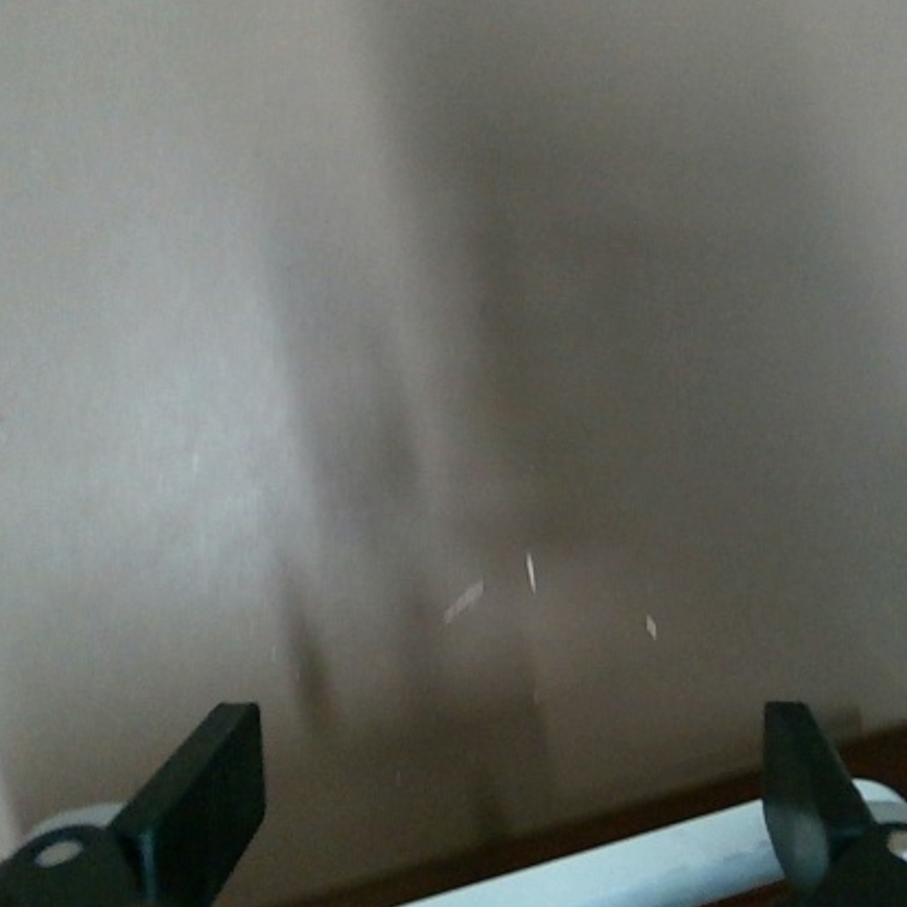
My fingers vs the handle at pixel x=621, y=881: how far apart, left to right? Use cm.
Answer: right: 2.3 centimetres
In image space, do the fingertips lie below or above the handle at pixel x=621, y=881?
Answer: above
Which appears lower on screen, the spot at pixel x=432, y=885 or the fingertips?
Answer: the spot at pixel x=432, y=885
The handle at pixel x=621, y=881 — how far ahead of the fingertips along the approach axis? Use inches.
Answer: 0.8 inches
